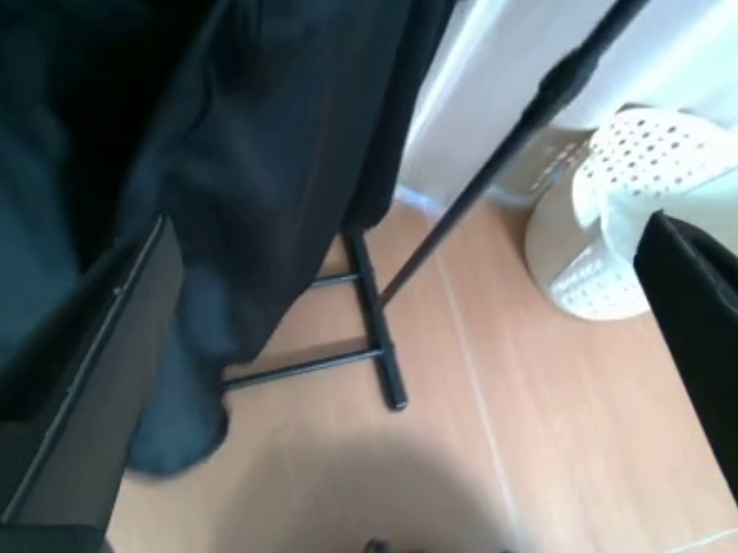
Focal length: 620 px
[INFO] camera range to the spot at pixel (330, 510): 1151 millimetres
[INFO] the spot at pixel (560, 493)-the spot at pixel (130, 506) closer to camera: The spot at pixel (130, 506)
[INFO] range to the spot at pixel (286, 552): 1106 millimetres
[INFO] the spot at pixel (223, 491) observed depth: 1124 millimetres
[INFO] the spot at pixel (430, 151) distance from viewpoint: 1135 millimetres
[INFO] viewer distance to the spot at pixel (423, 367): 1288 millimetres
